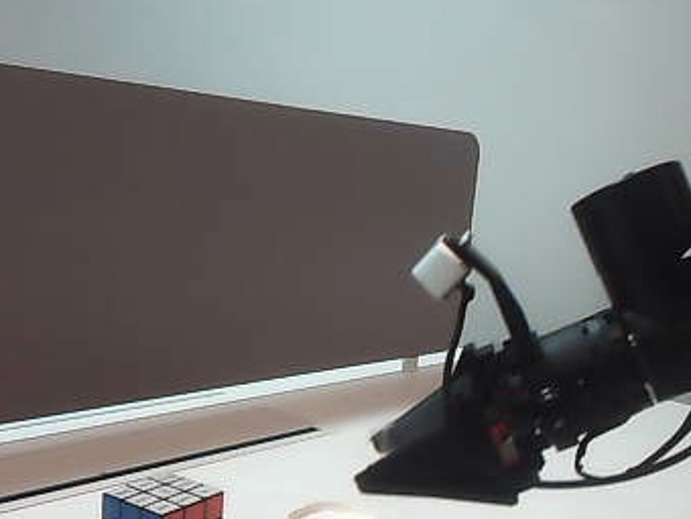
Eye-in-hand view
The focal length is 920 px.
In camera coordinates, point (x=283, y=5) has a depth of 181 centimetres.
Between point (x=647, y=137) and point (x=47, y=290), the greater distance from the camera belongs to point (x=647, y=137).
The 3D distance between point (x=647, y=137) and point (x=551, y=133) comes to 16 centimetres.
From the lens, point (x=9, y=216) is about 84 centimetres away.
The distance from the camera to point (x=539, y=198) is 153 centimetres.
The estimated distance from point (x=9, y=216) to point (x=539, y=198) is 93 centimetres.
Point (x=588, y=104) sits 147 centimetres from the camera.
